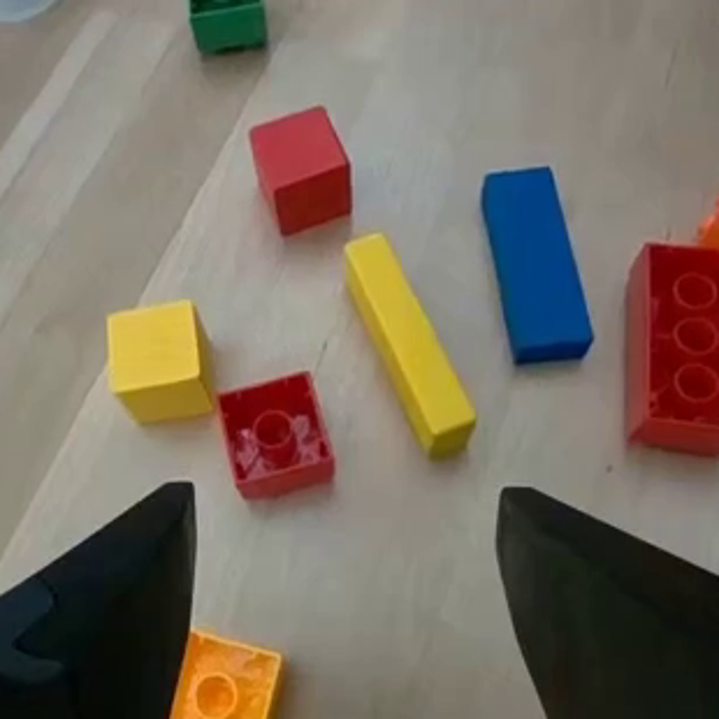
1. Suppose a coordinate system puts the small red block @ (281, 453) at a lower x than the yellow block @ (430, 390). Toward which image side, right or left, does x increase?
right
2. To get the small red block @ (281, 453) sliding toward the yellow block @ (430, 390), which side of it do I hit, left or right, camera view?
left
